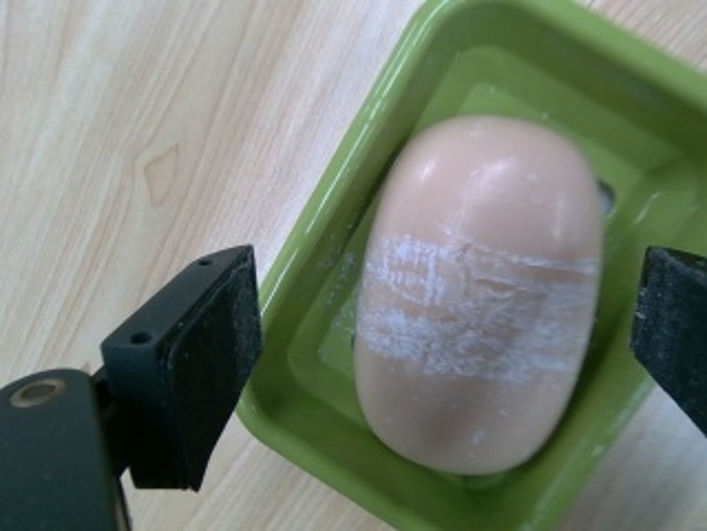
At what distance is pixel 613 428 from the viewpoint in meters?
0.108

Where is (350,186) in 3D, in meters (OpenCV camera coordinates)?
(0.000, -0.019, 0.116)

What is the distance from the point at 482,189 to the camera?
4.02 inches

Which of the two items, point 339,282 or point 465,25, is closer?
point 465,25

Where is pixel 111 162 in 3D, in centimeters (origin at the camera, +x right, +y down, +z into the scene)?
(-7.8, -3.4, 16.4)

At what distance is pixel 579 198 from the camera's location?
99 millimetres

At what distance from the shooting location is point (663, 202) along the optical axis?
0.119m

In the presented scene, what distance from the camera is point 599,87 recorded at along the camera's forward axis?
112 millimetres

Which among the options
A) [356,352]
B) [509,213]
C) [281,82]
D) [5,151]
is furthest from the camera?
[5,151]

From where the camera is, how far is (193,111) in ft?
0.511

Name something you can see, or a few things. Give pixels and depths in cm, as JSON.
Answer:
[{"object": "green soap dish", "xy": [703, 142], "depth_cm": 10.3}, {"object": "peach-coloured soap bar", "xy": [482, 299], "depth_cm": 10.4}]

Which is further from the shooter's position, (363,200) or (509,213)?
(363,200)

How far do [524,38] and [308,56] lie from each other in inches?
2.58

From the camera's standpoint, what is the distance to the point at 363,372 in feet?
0.390

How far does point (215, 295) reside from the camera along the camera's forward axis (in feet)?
0.258

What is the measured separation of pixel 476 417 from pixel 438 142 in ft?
0.212

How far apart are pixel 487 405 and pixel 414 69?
79 millimetres

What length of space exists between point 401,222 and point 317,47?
0.069 meters
